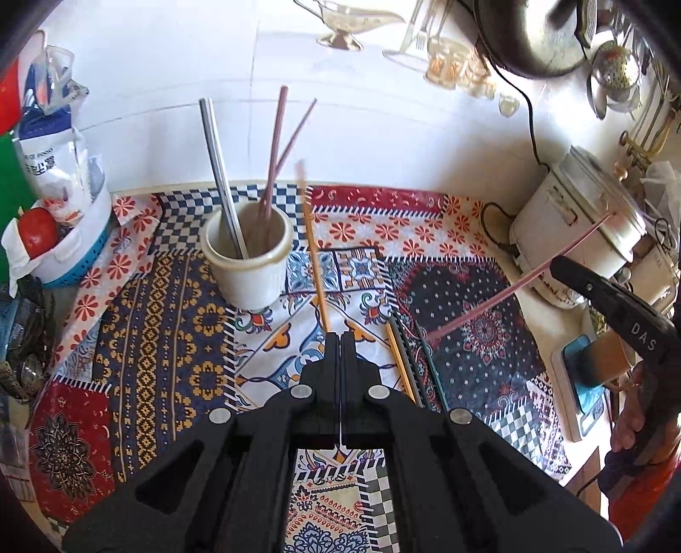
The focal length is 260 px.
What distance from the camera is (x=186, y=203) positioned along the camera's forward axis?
348mm

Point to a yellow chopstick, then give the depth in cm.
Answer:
(315, 255), 35.0 cm

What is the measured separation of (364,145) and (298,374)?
0.32 meters

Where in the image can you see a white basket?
[72, 246]

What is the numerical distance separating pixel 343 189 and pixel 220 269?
244mm

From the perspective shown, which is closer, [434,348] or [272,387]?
[272,387]

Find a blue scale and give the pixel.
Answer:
(583,379)

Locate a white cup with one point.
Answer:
[249, 255]

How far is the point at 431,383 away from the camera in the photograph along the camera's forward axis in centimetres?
27.9

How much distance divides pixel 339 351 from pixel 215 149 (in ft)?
0.76

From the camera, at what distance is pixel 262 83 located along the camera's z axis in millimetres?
245

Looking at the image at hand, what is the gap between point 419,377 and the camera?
0.915 ft

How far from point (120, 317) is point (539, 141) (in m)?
0.74

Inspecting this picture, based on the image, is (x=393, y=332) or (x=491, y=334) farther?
(x=491, y=334)

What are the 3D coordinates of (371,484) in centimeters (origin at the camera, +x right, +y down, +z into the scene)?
(3.1, 21.3, 20.0)

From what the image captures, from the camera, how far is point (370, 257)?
373 mm

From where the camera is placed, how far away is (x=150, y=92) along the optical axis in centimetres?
20.3

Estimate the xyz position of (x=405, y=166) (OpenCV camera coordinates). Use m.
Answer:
(0.104, -0.173, 0.388)

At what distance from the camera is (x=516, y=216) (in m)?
0.47

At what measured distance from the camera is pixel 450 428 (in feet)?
0.20

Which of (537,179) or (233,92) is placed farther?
(537,179)
